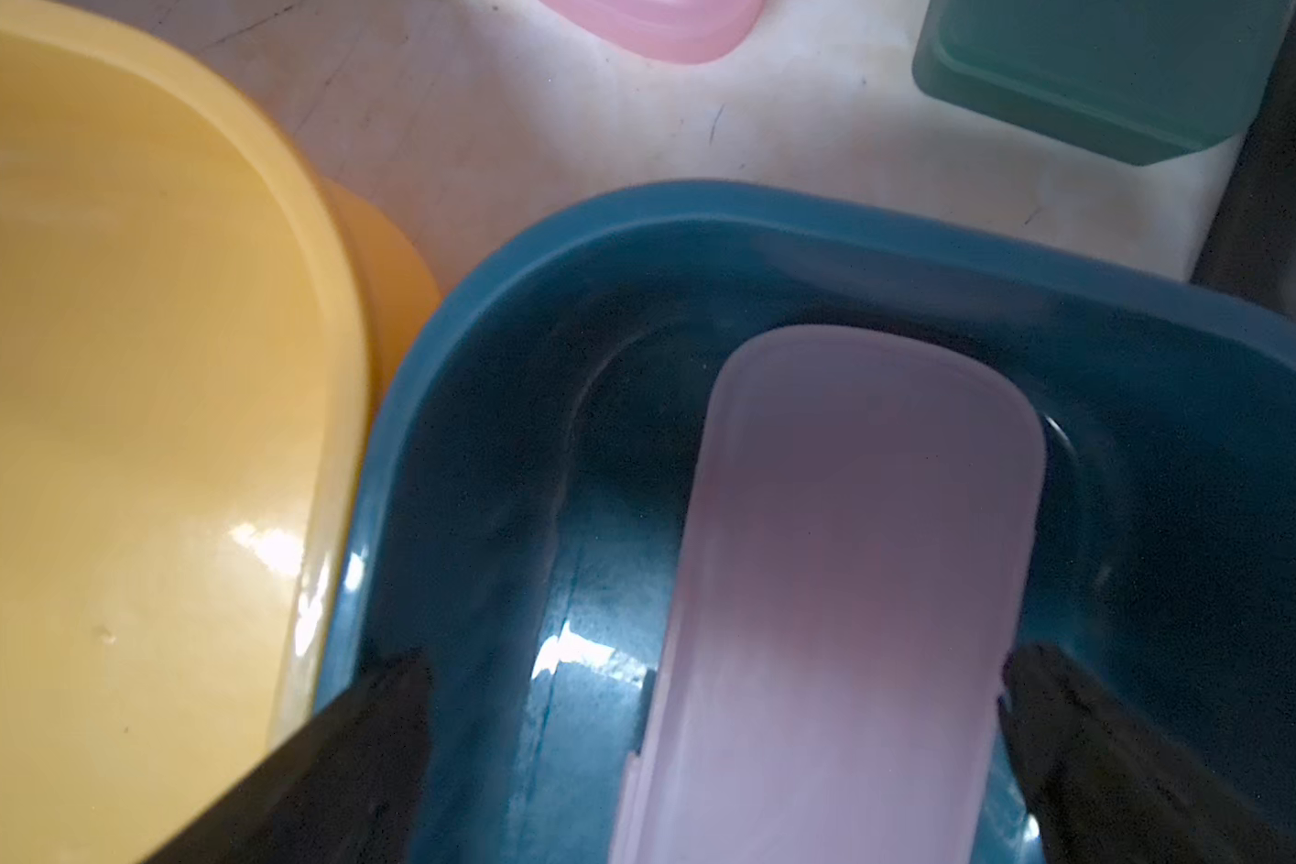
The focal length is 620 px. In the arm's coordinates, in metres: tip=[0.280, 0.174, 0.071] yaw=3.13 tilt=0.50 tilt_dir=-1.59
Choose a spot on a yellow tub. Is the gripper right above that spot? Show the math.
Yellow tub: at (65, 429)
Spot straight below the gripper: (730, 602)
Offset right in the image: about -0.167 m
Offset up in the image: about 0.034 m
Image right, in the arm's axes = (cos(yaw), sin(yaw)) = (cos(3.13), sin(3.13)) = (-1.000, 0.012)
Image up, in the arm's axes = (-sin(yaw), cos(yaw)) = (-0.012, -1.000)
Move = offset right * image right + offset up * image up = -0.167 * (-1.000, 0.012) + 0.034 * (-0.012, -1.000) = (0.167, -0.036) m
Goal = tip + move = (0.280, 0.174) + (0.167, -0.036) = (0.447, 0.138) m
Distance to move = sqrt(0.167^2 + (-0.036)^2) = 0.171 m
Lined up (within 0.02 m)? 0.171 >= 0.02, so no
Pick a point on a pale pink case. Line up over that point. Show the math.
Pale pink case: at (854, 571)
Spot straight below the gripper: (730, 602)
Offset right in the image: about 0.028 m
Offset up in the image: about 0.006 m
Image right, in the arm's axes = (cos(yaw), sin(yaw)) = (cos(3.13), sin(3.13)) = (-1.000, 0.012)
Image up, in the arm's axes = (-sin(yaw), cos(yaw)) = (-0.012, -1.000)
Move = offset right * image right + offset up * image up = 0.028 * (-1.000, 0.012) + 0.006 * (-0.012, -1.000) = (-0.028, -0.006) m
Goal = tip + move = (0.280, 0.174) + (-0.028, -0.006) = (0.252, 0.168) m
Distance to move = sqrt((-0.028)^2 + (-0.006)^2) = 0.029 m
Lined up before moving (within 0.02 m)? 0.029 >= 0.02, so no
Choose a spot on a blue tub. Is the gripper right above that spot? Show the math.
Blue tub: at (1253, 476)
Spot straight below the gripper: (730, 602)
Offset right in the image: about 0.099 m
Offset up in the image: about 0.030 m
Image right, in the arm's axes = (cos(yaw), sin(yaw)) = (cos(3.13), sin(3.13)) = (-1.000, 0.012)
Image up, in the arm's axes = (-sin(yaw), cos(yaw)) = (-0.012, -1.000)
Move = offset right * image right + offset up * image up = 0.099 * (-1.000, 0.012) + 0.030 * (-0.012, -1.000) = (-0.099, -0.029) m
Goal = tip + move = (0.280, 0.174) + (-0.099, -0.029) = (0.181, 0.145) m
Distance to move = sqrt((-0.099)^2 + (-0.029)^2) = 0.103 m
Lined up (within 0.02 m)? 0.103 >= 0.02, so no
